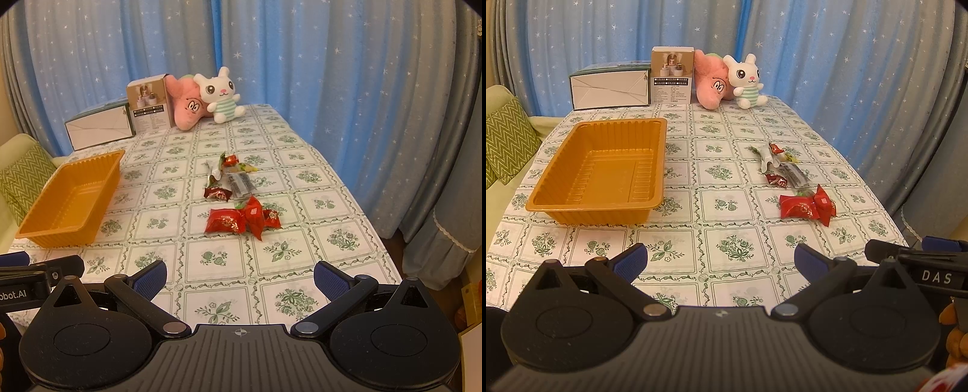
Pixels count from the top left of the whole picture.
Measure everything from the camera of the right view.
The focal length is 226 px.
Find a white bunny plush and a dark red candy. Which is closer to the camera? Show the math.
White bunny plush: pixel (748, 81), depth ≈ 66.3 cm
Dark red candy: pixel (776, 180), depth ≈ 42.9 cm
Compare the depths: 42.9 < 66.3
Closer: dark red candy
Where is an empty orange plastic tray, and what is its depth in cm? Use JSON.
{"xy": [561, 192], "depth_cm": 32.7}
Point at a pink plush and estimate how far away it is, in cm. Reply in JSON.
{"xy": [712, 81], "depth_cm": 67.4}
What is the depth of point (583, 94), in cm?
58.2
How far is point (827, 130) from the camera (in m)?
1.004
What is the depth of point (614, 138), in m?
0.454
